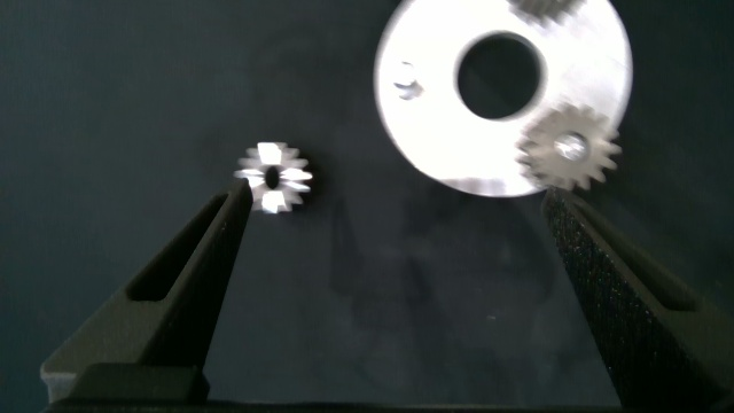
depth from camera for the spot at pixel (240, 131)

0.246 m

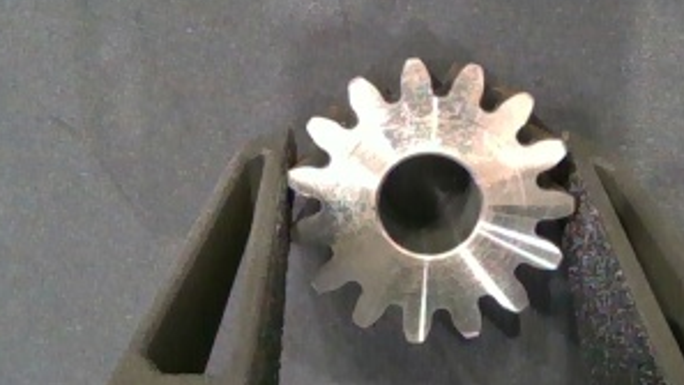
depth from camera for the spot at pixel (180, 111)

0.135 m

